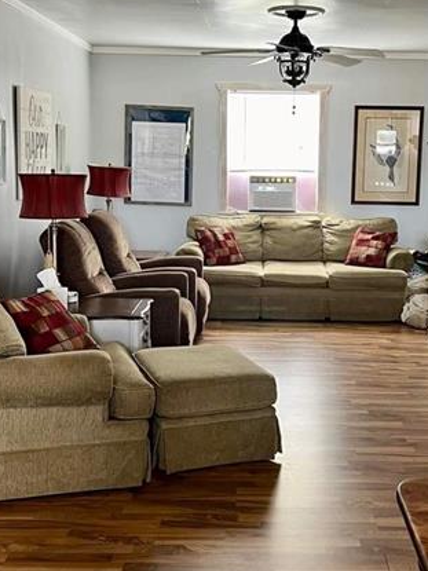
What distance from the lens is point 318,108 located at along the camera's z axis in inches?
319

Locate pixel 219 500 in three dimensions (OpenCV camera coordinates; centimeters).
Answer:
(3, 94, 360)

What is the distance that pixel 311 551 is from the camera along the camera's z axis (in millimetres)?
3140

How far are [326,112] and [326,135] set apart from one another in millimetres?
239

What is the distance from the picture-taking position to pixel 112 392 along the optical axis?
362cm

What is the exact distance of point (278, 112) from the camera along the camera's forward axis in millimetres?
8200

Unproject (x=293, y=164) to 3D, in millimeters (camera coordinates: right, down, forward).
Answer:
(832, -1264, 8264)

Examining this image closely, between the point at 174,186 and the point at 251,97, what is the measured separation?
4.01 ft

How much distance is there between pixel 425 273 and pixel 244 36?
2761mm

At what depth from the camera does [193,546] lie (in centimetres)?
319

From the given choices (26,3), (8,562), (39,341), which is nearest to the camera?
(8,562)

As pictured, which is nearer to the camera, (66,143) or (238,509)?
(238,509)

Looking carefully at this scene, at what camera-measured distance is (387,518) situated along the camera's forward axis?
133 inches

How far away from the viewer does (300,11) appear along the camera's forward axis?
491 centimetres

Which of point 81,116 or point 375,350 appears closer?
point 375,350

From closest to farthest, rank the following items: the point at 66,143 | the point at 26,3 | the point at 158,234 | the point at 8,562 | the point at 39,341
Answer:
the point at 8,562 < the point at 39,341 < the point at 26,3 < the point at 66,143 < the point at 158,234

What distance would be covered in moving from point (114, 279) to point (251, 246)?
2258 millimetres

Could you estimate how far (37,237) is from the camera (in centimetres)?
613

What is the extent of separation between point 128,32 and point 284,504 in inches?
186

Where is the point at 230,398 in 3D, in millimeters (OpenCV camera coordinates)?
(82, 538, 3888)

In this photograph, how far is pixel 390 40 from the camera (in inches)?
275

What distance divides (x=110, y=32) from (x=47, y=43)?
30.6 inches

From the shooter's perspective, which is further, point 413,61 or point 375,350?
point 413,61
